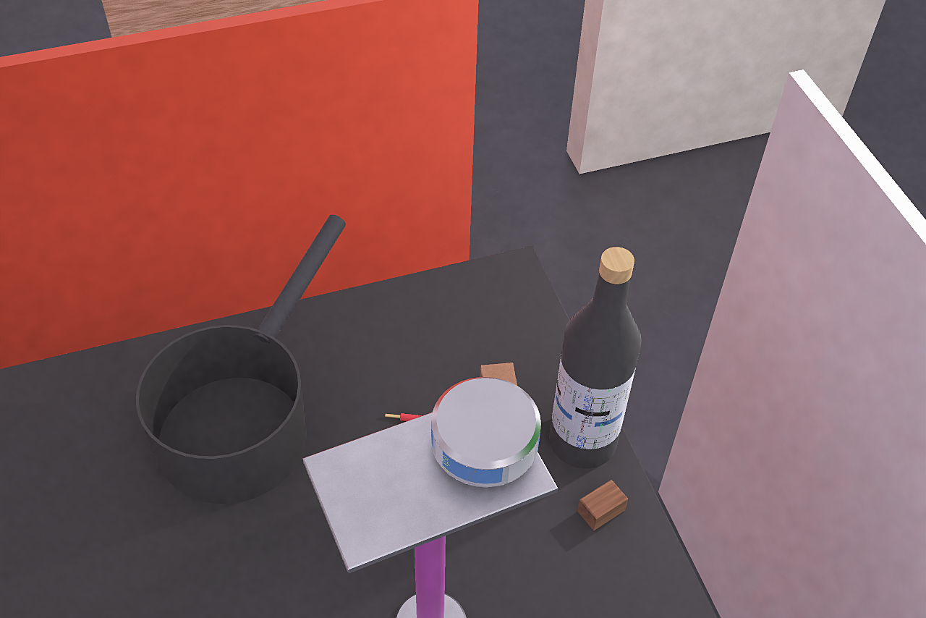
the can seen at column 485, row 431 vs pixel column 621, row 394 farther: Pixel column 621, row 394.
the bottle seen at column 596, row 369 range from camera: 106.3 cm.
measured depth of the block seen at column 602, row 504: 114.6 cm.
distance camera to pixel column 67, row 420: 123.0 cm.
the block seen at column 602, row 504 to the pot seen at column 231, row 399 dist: 43.2 cm.
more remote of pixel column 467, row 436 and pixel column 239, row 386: Pixel column 239, row 386.
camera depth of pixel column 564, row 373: 110.5 cm.
